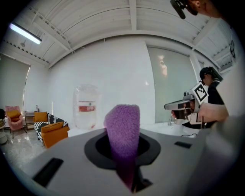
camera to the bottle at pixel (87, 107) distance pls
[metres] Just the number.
0.508

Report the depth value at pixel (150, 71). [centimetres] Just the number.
91.2

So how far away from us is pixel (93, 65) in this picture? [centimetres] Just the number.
108.7

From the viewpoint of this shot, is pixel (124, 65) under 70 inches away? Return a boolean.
True

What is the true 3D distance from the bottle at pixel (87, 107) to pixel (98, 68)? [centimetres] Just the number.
89.0

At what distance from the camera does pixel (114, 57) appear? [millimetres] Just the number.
1034

